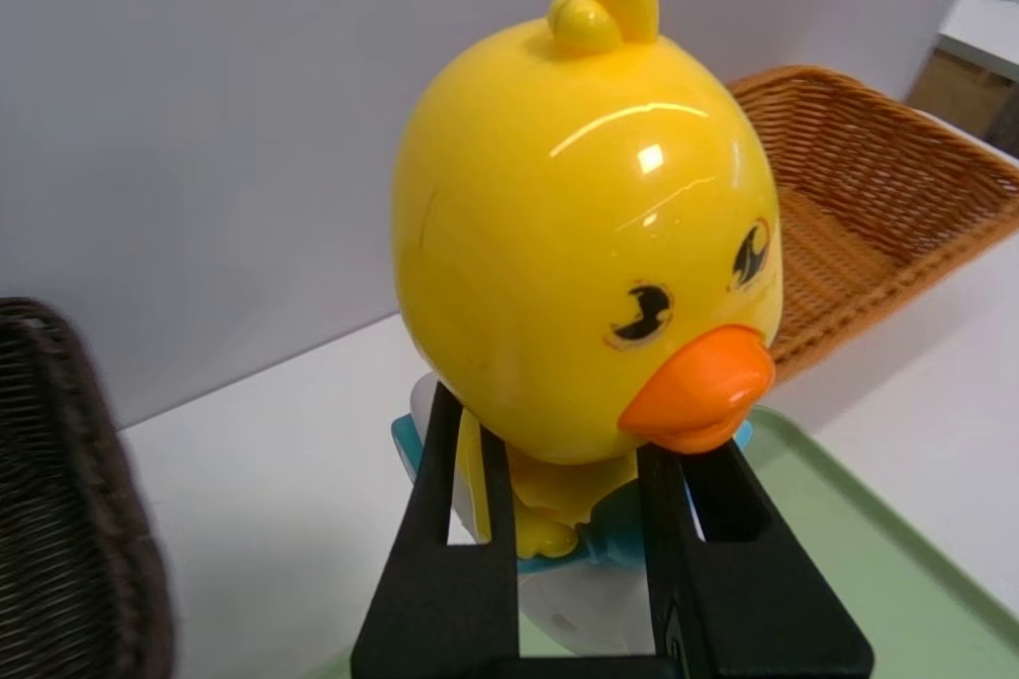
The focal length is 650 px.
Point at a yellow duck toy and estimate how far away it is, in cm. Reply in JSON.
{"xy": [588, 205], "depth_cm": 8.8}
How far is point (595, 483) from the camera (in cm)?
13.5
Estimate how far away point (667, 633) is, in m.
0.105
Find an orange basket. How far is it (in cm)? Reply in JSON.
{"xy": [903, 197], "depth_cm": 45.0}
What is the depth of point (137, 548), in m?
0.214
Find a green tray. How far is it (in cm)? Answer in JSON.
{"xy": [961, 657], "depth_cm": 29.1}
